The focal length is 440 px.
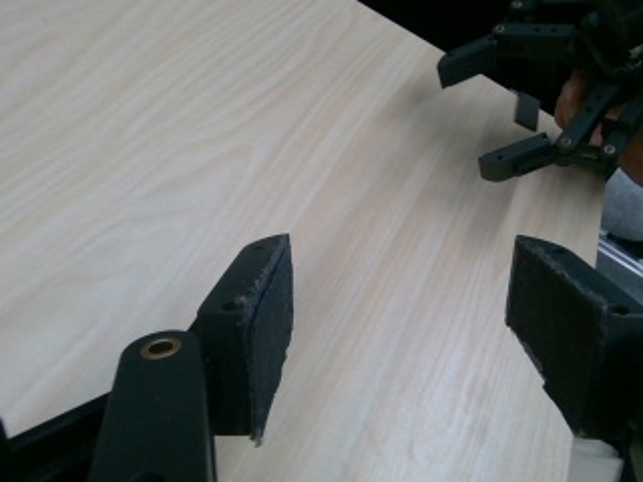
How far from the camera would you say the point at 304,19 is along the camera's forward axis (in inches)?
14.01

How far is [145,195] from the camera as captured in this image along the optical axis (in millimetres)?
233

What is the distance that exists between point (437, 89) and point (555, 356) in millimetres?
315

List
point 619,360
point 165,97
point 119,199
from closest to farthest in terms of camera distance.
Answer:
1. point 619,360
2. point 119,199
3. point 165,97

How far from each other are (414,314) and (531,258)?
0.488ft

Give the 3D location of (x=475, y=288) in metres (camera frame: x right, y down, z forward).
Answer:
(0.091, 0.028, 0.251)

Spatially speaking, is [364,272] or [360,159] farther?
[360,159]

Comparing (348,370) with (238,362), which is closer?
(238,362)

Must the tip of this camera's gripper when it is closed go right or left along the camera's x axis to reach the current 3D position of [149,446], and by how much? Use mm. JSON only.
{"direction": "left", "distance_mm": 41}

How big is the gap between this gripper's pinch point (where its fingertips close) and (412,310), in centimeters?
12.9

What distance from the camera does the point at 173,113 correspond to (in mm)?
268

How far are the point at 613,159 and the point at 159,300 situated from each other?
0.245 meters

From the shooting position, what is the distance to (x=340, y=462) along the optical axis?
18.5 centimetres

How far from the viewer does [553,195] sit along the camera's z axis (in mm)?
315

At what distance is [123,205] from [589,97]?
0.258 metres

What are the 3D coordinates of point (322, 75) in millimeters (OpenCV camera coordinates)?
(1, -123, 323)

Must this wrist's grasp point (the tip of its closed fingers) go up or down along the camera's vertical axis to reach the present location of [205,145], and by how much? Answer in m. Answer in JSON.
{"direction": "up", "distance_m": 0.062}

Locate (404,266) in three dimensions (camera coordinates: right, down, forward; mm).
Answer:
(48, 14, 248)

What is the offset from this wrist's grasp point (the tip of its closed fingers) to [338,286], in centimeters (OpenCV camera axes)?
(-1.2, 1.7, 12.0)

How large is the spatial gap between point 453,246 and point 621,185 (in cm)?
131.3

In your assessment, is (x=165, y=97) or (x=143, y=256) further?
(x=165, y=97)

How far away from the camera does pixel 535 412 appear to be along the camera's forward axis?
217 millimetres

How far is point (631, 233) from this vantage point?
115.9 cm

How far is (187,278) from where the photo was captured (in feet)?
0.703

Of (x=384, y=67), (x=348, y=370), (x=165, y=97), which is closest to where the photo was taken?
(x=348, y=370)

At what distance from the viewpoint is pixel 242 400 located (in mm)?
74
